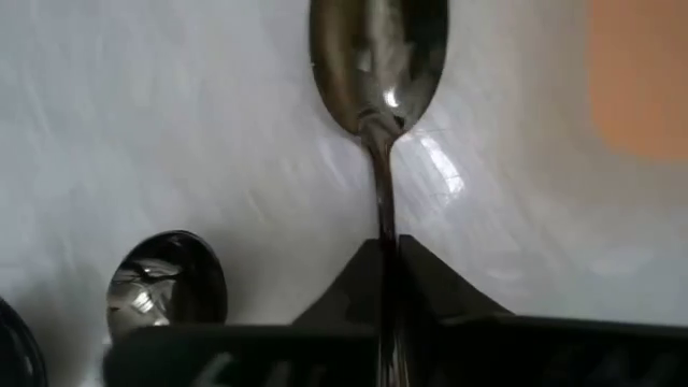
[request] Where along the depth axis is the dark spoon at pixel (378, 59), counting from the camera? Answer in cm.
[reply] About 9.4 cm.
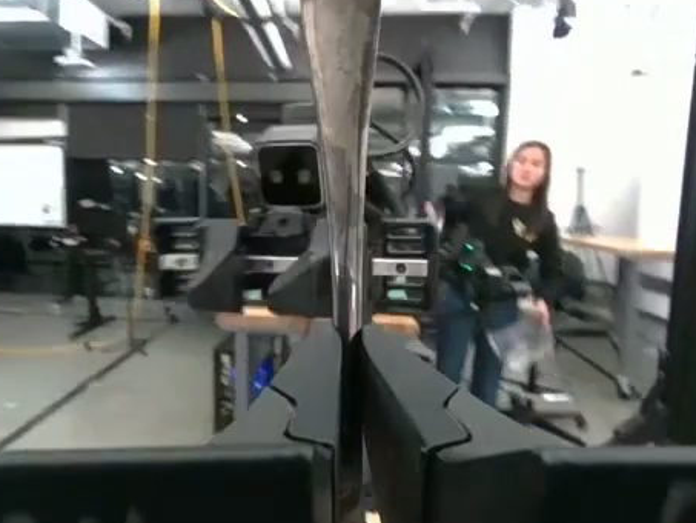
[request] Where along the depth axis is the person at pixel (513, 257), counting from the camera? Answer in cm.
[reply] About 212.8 cm.
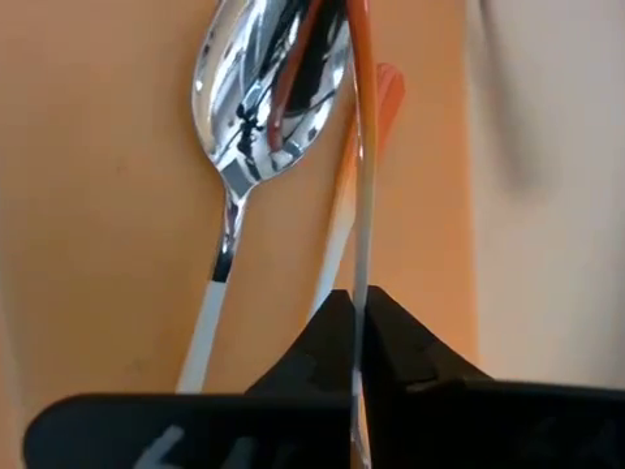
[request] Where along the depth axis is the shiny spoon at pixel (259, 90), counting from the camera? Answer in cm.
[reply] About 11.3 cm.
